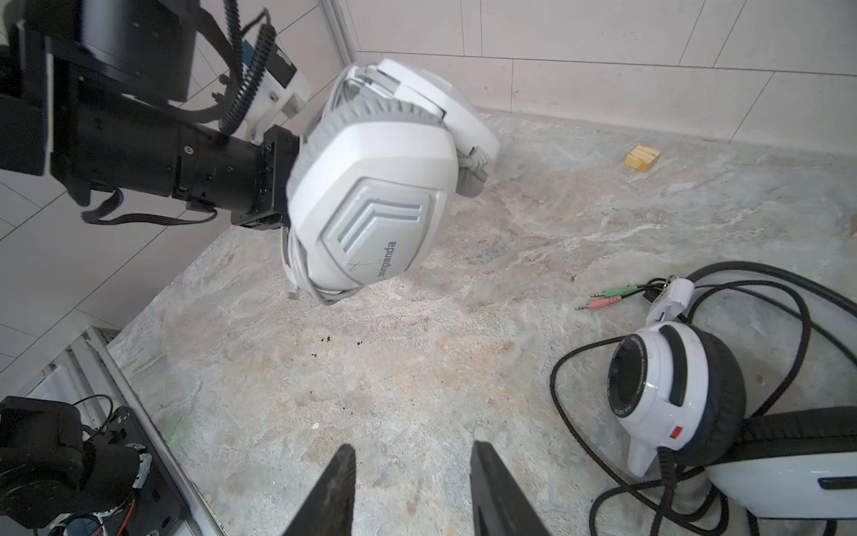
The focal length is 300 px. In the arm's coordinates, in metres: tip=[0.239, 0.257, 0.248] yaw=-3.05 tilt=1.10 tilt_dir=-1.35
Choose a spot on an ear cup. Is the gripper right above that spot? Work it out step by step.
Ear cup: at (724, 410)
Spot straight below the gripper: (472, 498)
Offset right in the picture ≈ 0.176 m
Offset up in the picture ≈ 0.038 m
Picture right, in the arm's axes = (cos(yaw), sin(yaw)) = (cos(-3.05), sin(-3.05)) = (-0.996, -0.091)
Picture up, in the arm's axes = (-sin(yaw), cos(yaw)) = (0.091, -0.996)
Move = offset right × picture right + offset up × picture up = 0.176 × (-0.996, -0.091) + 0.038 × (0.091, -0.996) = (-0.172, -0.054) m
New position = tip + move = (0.239, 0.257) + (-0.172, -0.054) = (0.067, 0.203) m
Distance to move = √((-0.172)² + (-0.054)²) = 0.180 m
Lined up (within 0.02 m)? 0.180 ≥ 0.02, so no
